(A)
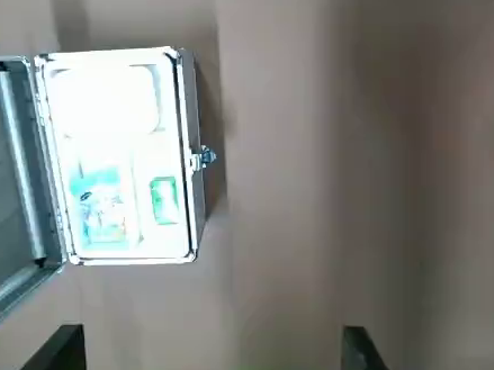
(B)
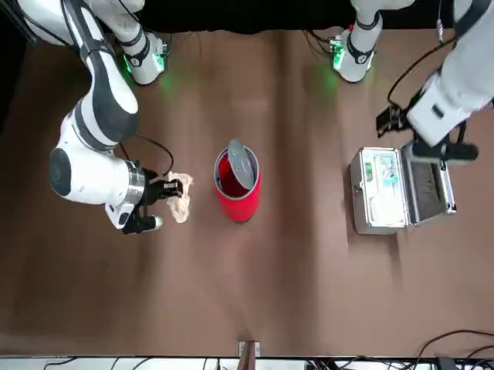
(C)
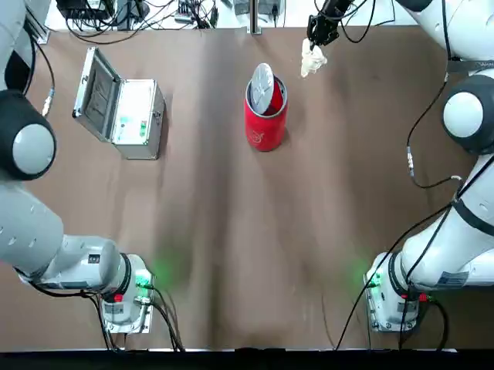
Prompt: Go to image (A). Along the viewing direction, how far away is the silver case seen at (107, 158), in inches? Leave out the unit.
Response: 20.5

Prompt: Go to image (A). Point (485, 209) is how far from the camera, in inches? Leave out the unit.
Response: 24.9

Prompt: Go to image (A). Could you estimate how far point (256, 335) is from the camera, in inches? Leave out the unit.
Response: 27.5

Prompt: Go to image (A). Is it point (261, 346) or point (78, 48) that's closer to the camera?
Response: point (78, 48)

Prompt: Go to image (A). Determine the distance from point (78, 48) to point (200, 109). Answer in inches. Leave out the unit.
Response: 7.1

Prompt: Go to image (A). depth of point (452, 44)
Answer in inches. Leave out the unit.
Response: 22.4

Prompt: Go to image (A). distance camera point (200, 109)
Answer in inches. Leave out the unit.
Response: 23.4

